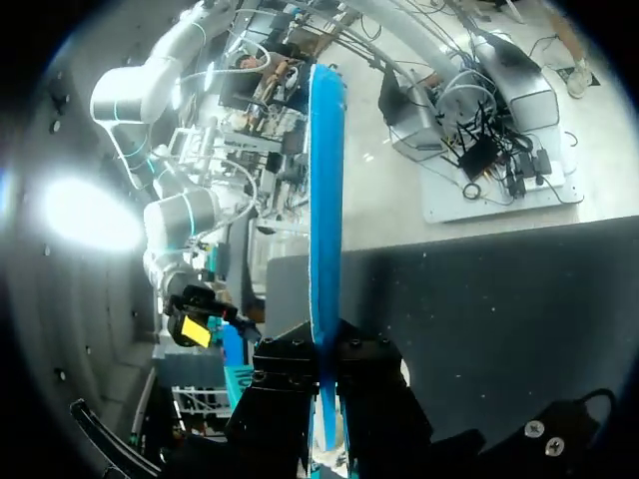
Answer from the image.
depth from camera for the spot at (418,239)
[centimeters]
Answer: Approx. 100.1cm.
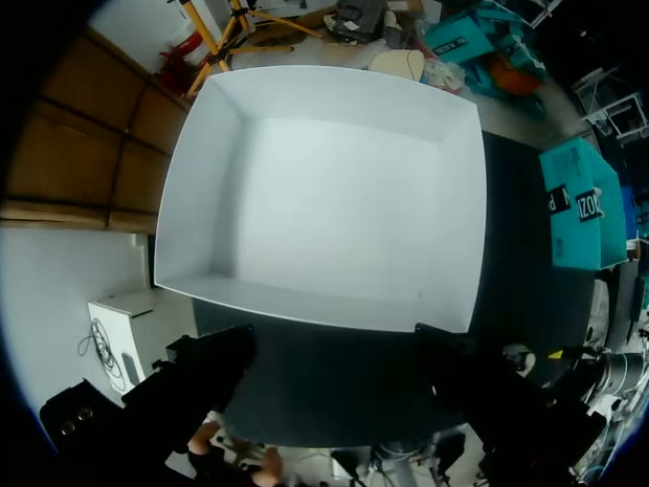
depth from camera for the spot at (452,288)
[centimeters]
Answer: Approx. 24.3cm.
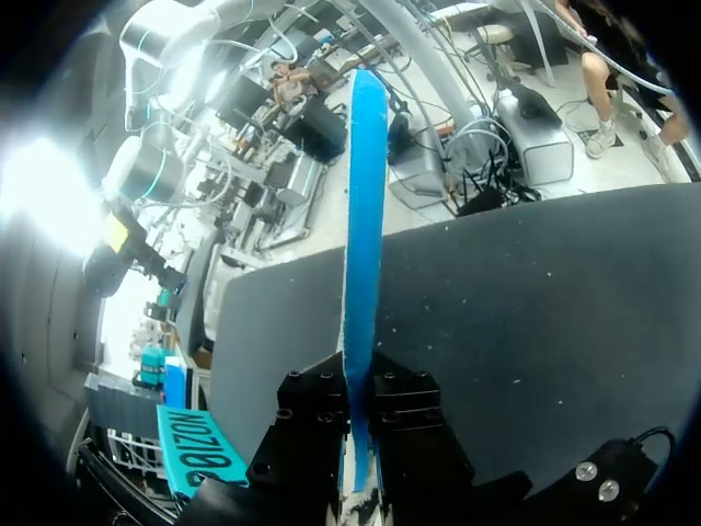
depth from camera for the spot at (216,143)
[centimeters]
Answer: Approx. 141.9cm.
